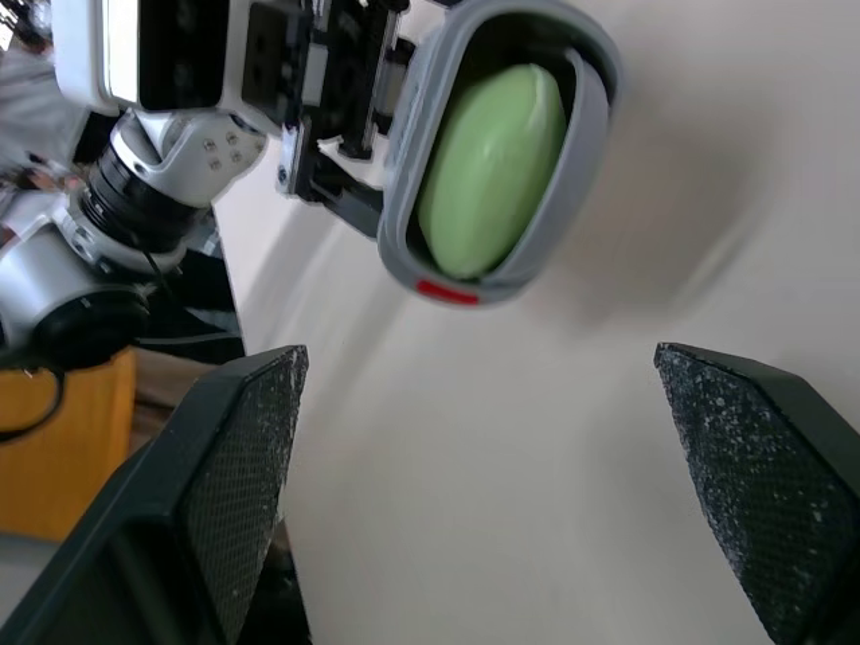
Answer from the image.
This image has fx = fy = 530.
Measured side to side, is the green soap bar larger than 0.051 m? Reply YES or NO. NO
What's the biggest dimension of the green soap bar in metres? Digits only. 0.05
